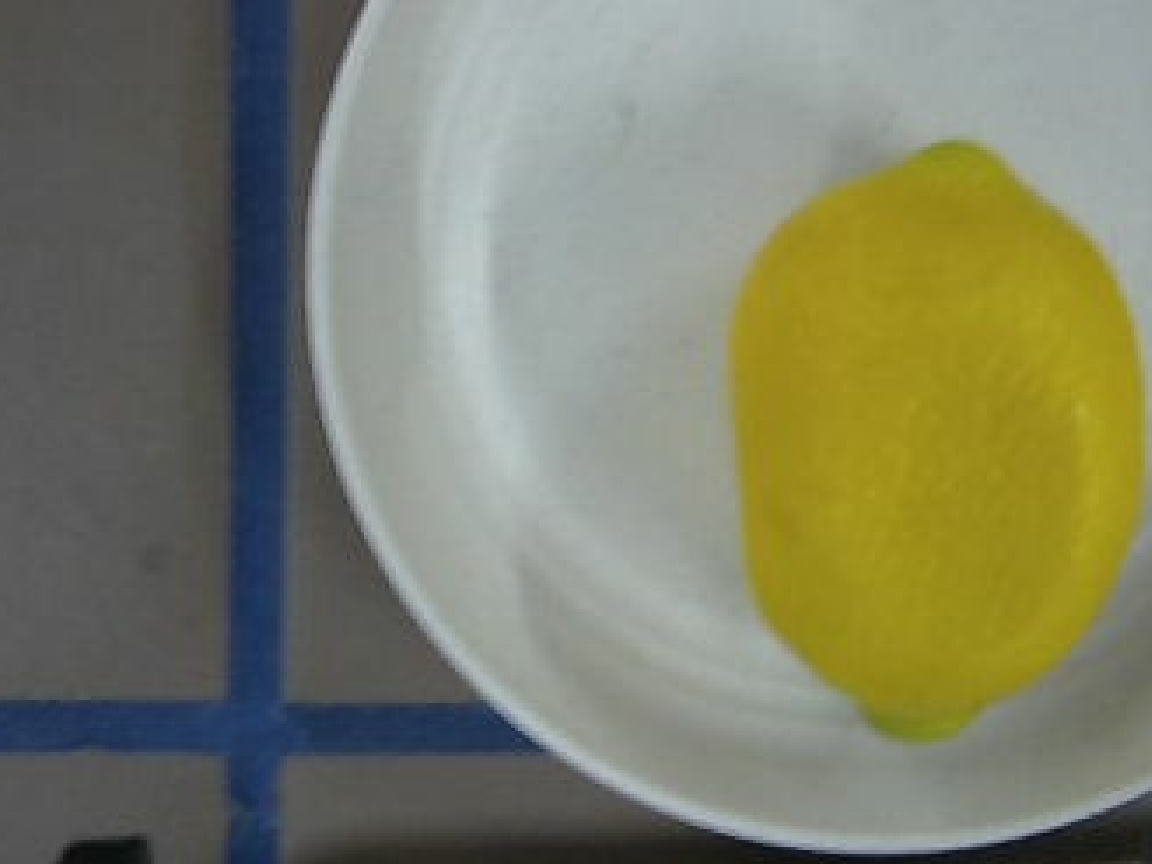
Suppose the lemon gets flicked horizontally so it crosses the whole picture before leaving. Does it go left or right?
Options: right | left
left

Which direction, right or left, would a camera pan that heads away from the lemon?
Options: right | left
left

